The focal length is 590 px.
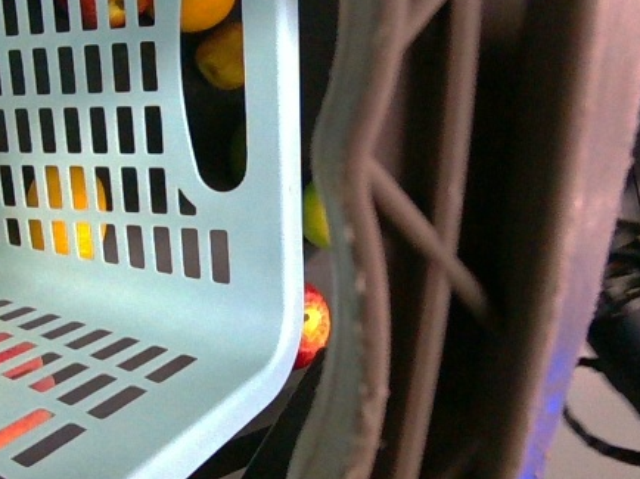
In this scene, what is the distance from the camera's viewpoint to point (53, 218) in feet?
0.900

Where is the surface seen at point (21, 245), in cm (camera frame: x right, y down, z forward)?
(-14.7, 0.3, 28.6)

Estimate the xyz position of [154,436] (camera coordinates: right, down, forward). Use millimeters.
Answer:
(-53, 64, 188)

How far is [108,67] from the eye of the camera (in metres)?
0.258

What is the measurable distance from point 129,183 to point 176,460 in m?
0.134

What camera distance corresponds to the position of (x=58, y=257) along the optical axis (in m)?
0.275

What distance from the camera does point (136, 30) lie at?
0.246 meters

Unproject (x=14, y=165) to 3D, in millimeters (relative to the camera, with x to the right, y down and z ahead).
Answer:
(-149, -36, 284)

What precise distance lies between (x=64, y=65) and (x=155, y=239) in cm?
9.5

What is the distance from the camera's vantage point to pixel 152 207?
26.0cm

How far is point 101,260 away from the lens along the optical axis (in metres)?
0.266

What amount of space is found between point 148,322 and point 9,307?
67mm

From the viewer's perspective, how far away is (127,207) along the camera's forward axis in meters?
0.275

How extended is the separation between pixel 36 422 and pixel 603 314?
0.821 feet

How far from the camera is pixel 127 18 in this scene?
24.6 cm

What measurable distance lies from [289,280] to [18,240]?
153 millimetres

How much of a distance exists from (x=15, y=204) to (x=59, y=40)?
8.3 centimetres

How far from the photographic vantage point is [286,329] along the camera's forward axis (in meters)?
0.242
